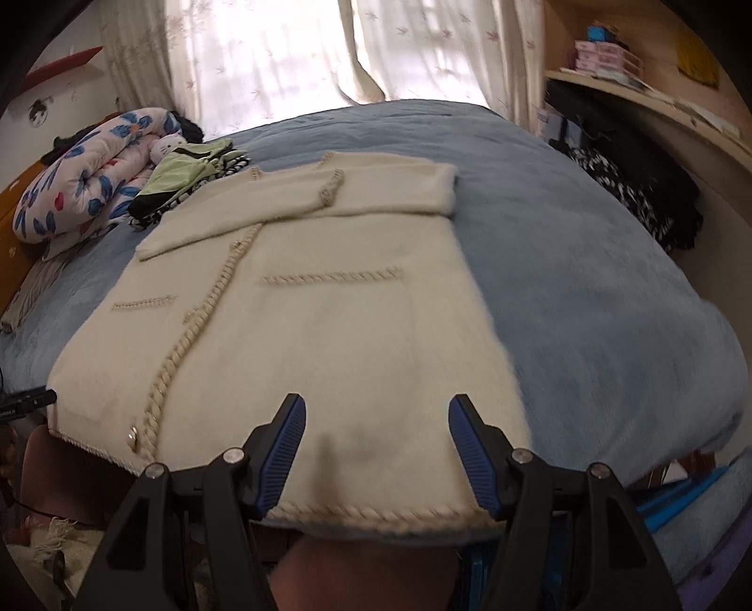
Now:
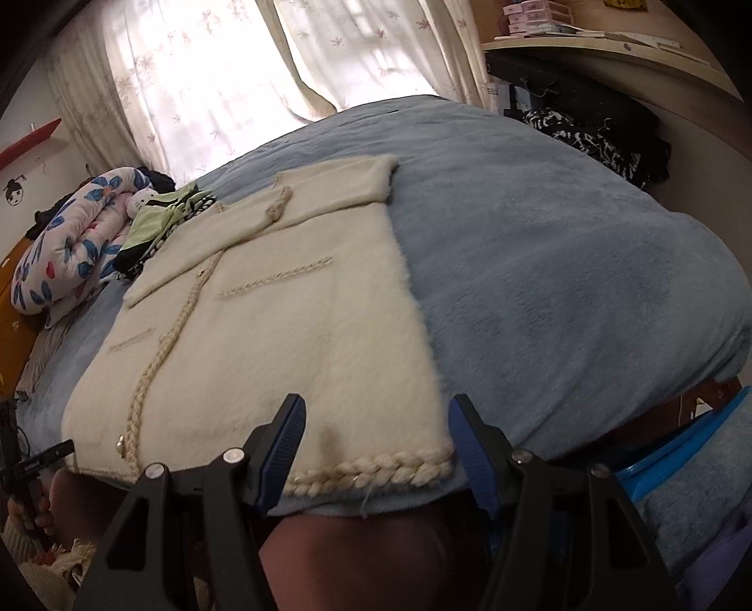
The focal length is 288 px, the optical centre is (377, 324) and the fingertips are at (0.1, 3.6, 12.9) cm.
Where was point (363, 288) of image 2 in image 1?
[445, 318]
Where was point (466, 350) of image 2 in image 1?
[552, 411]
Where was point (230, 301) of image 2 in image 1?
[278, 290]
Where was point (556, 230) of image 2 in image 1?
[614, 300]
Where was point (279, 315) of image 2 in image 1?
[348, 325]
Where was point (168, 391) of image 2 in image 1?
[202, 387]
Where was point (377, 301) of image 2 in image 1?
[465, 341]
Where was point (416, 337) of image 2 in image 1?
[514, 392]
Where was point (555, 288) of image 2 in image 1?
[620, 366]
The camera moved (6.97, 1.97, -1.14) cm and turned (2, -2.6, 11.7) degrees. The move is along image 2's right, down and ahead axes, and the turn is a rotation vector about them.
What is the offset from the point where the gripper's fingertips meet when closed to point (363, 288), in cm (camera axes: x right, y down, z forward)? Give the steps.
Match in image 1: (445, 318)
Lens distortion: small
Corrected for the turn = (445, 318) rotated by (-2, 2.6, -11.7) degrees = (457, 313)
Parallax in x = 457 - 363 = 94 px
Pixels from centre = 457 - 377 = 80 px
Depth = (focal length · move right - pixels from centre · move ahead) / parallax = (288 · 6.97 - 80 · (-1.14)) / 94 = (2007.36 - (-91.2)) / 94 = 2098.56 / 94 = 22.3 cm
Right of the camera = (x - centre x) · depth / focal length = (363 - 377) · 22.3 / 288 = -1.1 cm
Down from the camera = (y - centre y) · depth / focal length = (288 - 324) · 22.3 / 288 = -2.8 cm
From the fingertips = (right, down, depth) - fingertips = (-1.1, -2.8, 22.3) - (0.1, 3.6, 12.9) = (-1.2, -6.4, 9.4) cm
Between the fingers? no
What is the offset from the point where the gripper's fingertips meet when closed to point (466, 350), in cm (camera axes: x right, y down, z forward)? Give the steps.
Match in image 1: (552, 411)
Lens distortion: too large to triangulate
Depth by eye ≈ 15.3 cm
Right of the camera ≈ 4.9 cm
Down from the camera ≈ 1.5 cm
From the fingertips = (right, down, depth) - fingertips = (4.9, 1.5, 15.3) - (0.1, 3.6, 12.9) = (4.8, -2.1, 2.4) cm
Between the fingers? no
